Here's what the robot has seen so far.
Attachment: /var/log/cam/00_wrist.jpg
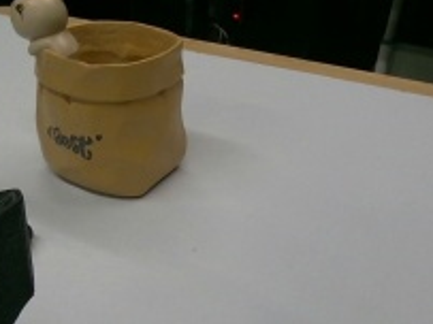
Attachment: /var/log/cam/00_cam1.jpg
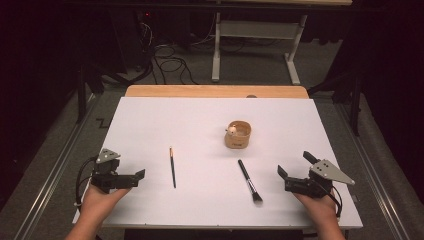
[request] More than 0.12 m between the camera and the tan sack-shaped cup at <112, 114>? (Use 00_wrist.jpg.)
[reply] yep
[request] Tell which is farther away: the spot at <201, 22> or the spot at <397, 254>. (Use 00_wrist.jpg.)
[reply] I'd go with the spot at <201, 22>.
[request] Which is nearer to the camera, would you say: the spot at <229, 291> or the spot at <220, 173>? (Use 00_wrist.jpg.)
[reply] The spot at <229, 291> is in front.
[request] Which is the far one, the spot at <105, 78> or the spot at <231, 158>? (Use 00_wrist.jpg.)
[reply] That would be the spot at <231, 158>.
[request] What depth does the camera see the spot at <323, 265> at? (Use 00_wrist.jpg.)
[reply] Close to 0.213 m.
